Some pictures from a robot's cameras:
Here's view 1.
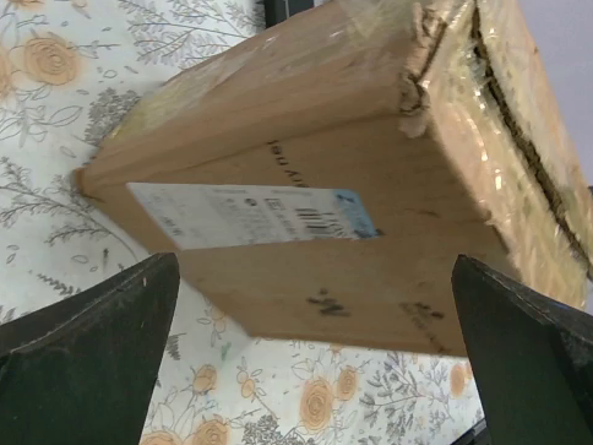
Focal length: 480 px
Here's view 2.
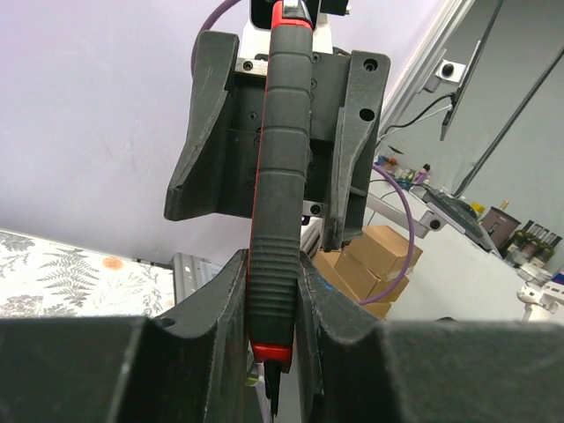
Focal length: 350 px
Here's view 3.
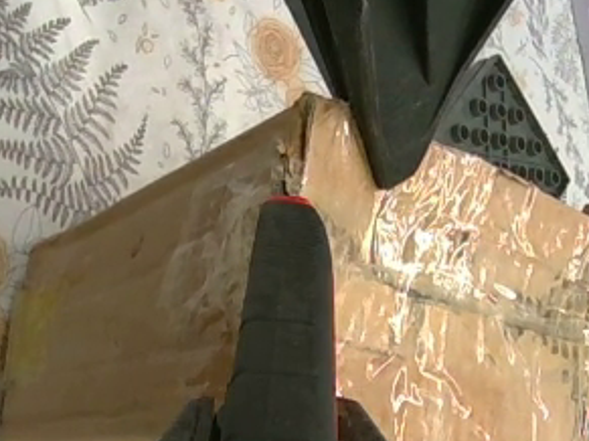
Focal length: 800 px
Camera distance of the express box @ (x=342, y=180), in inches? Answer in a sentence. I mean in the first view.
The express box @ (x=342, y=180) appears at a camera distance of 6.5 in.
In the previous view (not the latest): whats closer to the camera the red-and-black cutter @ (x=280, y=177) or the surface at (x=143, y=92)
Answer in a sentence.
For the red-and-black cutter @ (x=280, y=177) versus the surface at (x=143, y=92), closer to the camera is the red-and-black cutter @ (x=280, y=177).
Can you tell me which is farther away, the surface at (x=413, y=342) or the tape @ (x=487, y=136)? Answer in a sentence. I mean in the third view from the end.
Out of the surface at (x=413, y=342) and the tape @ (x=487, y=136), the one further from the camera is the surface at (x=413, y=342).
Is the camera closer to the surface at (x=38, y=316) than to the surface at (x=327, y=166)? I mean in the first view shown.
Yes
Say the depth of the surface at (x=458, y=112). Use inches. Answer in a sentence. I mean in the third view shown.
The camera sees the surface at (x=458, y=112) at a depth of 23.5 in.
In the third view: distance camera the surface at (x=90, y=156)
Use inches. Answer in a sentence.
The estimated depth of the surface at (x=90, y=156) from the camera is 16.7 in.
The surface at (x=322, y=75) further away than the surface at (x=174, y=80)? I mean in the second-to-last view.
No
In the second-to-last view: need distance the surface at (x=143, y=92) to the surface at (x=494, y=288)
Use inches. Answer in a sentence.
The real-world distance between the surface at (x=143, y=92) and the surface at (x=494, y=288) is approximately 90.7 in.
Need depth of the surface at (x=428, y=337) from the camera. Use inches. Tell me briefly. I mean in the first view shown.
The depth of the surface at (x=428, y=337) is 9.4 in.
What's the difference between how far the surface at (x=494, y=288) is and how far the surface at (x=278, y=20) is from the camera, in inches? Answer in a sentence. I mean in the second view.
Seen from the camera, the surface at (x=494, y=288) lies further off than the surface at (x=278, y=20) by about 78.4 in.
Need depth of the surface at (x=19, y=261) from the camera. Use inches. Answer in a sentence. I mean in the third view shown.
The surface at (x=19, y=261) has a depth from the camera of 15.4 in.
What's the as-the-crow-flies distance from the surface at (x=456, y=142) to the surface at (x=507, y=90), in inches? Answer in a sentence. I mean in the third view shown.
The distance separating the surface at (x=456, y=142) and the surface at (x=507, y=90) is roughly 3.1 in.
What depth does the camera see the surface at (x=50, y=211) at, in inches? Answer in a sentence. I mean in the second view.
The range from the camera to the surface at (x=50, y=211) is 26.2 in.
